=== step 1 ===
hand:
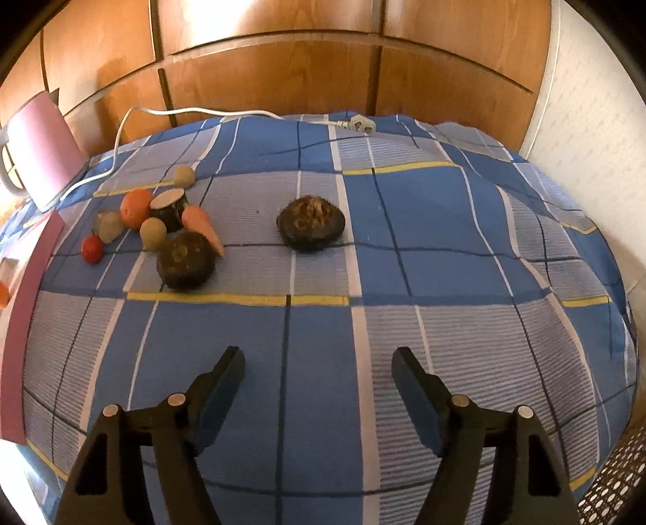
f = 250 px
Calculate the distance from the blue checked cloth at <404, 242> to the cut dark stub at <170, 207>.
19 cm
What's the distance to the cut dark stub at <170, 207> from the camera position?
17 cm
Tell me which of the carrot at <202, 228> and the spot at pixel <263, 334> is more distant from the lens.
The carrot at <202, 228>
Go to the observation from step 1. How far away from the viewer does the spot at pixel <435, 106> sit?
35 cm
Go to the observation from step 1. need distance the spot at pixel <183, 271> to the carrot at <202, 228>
5 cm
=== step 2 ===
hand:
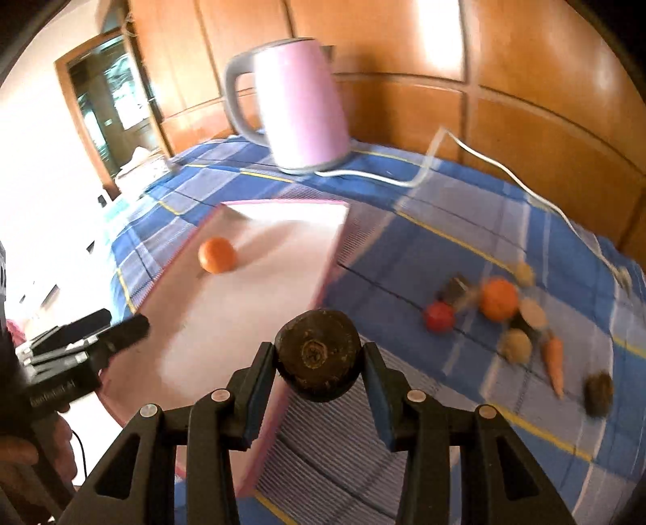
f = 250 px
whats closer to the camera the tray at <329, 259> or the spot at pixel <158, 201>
The tray at <329, 259>
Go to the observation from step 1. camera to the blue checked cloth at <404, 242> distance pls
18 cm
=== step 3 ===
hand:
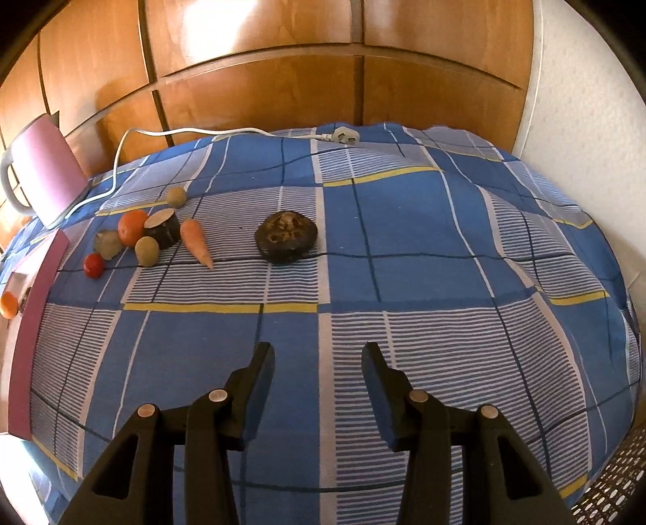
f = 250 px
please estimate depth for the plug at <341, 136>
30 cm
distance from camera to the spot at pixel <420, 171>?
22 cm
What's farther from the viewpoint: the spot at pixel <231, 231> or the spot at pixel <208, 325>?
The spot at pixel <231, 231>
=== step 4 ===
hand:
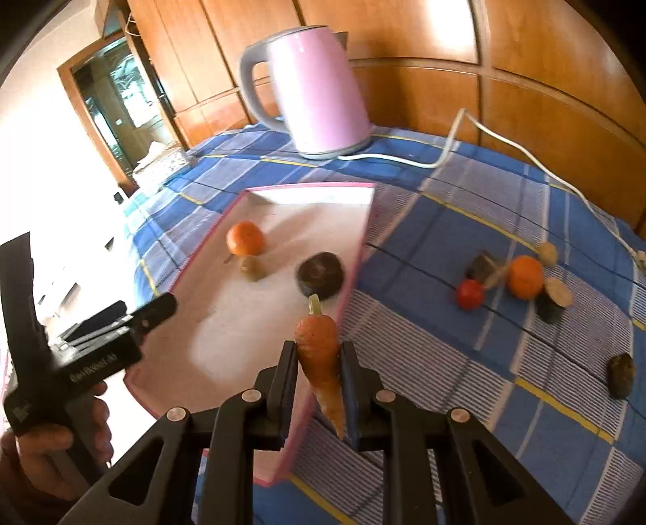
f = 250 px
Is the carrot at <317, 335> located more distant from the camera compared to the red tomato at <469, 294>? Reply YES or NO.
NO
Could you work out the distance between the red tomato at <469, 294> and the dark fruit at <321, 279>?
12 cm
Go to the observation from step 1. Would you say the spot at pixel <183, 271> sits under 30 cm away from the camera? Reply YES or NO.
YES
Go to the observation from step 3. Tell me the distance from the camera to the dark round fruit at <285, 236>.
17 cm
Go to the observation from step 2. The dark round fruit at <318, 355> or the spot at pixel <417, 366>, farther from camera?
The spot at pixel <417, 366>
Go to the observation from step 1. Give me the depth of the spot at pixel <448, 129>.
36 cm
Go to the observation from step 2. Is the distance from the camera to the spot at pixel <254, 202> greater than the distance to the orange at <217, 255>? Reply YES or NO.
YES
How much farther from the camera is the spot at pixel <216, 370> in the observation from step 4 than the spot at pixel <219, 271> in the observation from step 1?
4 cm
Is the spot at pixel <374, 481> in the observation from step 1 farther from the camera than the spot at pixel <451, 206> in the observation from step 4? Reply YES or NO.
NO
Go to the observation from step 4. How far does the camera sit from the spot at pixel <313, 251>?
26 cm
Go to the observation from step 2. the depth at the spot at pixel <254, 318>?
22 cm
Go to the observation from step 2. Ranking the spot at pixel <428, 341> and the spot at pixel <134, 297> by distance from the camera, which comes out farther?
The spot at pixel <134, 297>
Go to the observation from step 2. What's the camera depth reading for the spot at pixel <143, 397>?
18 cm
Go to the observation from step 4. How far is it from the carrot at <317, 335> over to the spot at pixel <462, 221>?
23 cm
